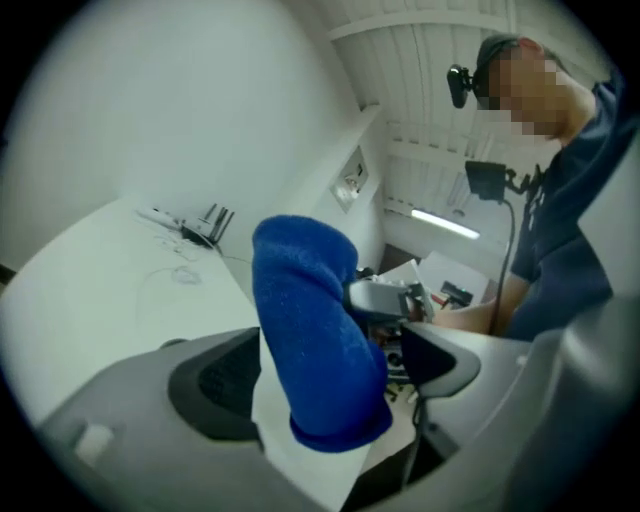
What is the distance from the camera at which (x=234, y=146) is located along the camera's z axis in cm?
72.4

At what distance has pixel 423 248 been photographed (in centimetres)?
350.2

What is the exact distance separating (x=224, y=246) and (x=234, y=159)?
1.959ft

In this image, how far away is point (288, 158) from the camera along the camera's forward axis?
1.04 m

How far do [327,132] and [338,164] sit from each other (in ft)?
1.15

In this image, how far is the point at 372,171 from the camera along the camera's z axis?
1.65 metres

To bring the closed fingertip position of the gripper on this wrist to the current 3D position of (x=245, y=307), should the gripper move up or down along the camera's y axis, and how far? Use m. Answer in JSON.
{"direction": "down", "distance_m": 0.115}

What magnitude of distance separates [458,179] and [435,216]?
0.66 m

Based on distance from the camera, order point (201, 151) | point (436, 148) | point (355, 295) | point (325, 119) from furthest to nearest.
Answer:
point (436, 148) → point (325, 119) → point (201, 151) → point (355, 295)

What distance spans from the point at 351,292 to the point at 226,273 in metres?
0.63

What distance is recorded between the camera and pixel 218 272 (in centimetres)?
52.6

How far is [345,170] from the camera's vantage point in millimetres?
1278

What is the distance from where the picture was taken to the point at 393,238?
13.073ft

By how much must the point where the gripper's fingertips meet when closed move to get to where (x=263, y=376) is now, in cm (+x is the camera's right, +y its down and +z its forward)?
(-13.1, 18.4, 12.3)

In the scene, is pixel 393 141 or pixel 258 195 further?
pixel 393 141

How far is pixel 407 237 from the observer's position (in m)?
3.39

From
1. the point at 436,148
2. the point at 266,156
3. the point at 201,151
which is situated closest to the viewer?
the point at 201,151

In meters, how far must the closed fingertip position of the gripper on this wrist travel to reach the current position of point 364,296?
0.03

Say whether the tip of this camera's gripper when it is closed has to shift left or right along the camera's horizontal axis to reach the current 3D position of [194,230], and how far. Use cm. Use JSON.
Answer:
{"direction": "left", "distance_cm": 64.6}

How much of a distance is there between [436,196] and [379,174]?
118.5 cm

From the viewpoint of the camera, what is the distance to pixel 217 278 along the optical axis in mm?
481

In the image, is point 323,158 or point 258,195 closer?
point 258,195

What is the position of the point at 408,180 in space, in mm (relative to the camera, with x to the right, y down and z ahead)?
(1384, -1261, 2222)

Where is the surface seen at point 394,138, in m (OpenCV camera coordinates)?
(0.903, -1.554, 1.615)

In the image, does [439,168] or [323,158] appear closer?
[323,158]

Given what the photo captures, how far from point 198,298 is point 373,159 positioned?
195.2 centimetres

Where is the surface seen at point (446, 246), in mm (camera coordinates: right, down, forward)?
(2721, -187, 2899)
